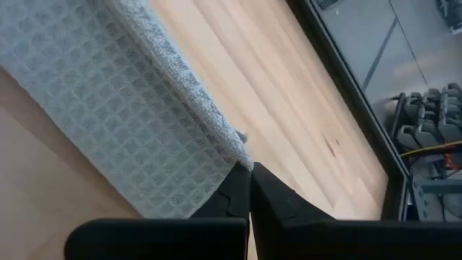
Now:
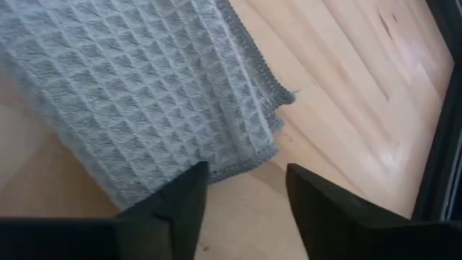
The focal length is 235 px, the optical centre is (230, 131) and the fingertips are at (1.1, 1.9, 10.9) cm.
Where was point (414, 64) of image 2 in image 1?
[355, 179]
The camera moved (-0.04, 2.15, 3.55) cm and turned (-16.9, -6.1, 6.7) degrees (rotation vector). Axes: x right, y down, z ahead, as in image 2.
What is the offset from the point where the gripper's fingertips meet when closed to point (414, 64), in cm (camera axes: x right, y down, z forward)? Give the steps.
Same point in image 1: (355, 179)
Lens distortion: small
Corrected for the turn = (355, 179) rotated by (16.9, 6.1, -6.7) degrees = (389, 93)
Shift in y = 93 - 64 = 29 px
Pixels from centre = 93 - 131 = -38 px
Depth = (focal length * move down - pixels from centre * move ahead) / shift = (235 * 2.15 - (-38) * 3.55) / 29 = (505.25 - (-134.9)) / 29 = 640.15 / 29 = 22.1 cm
Right of the camera ~ 17.6 cm
Down from the camera ~ -6.3 cm
From the fingertips = (right, down, depth) - fingertips = (17.6, -6.3, 22.1) - (1.1, 1.9, 10.9) = (16.5, -8.2, 11.2) cm
Between the fingers? no
